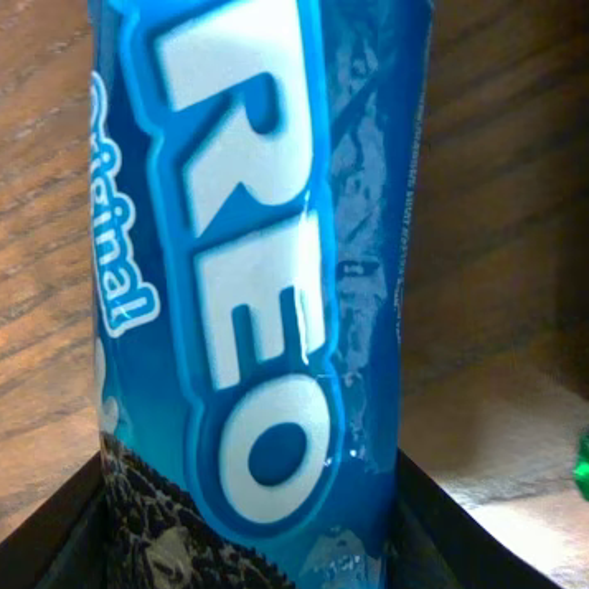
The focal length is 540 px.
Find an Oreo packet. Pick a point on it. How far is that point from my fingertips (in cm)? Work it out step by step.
Where the fingertips would meet: at (239, 491), depth ≈ 9.5 cm
Oreo packet: at (258, 91), depth ≈ 6.0 cm
Forward = object depth - fingertip depth = 6.0 - 9.5 = -3.5 cm
Right of the fingertips ≈ 0.2 cm
Down from the fingertips ≈ -5.8 cm
Total distance = √(forward² + right² + down²) = √((-3.5)² + 0.2² + (-5.8)²) = 6.8 cm
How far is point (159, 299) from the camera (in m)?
0.065
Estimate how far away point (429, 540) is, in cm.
6.4
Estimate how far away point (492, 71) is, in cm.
8.3
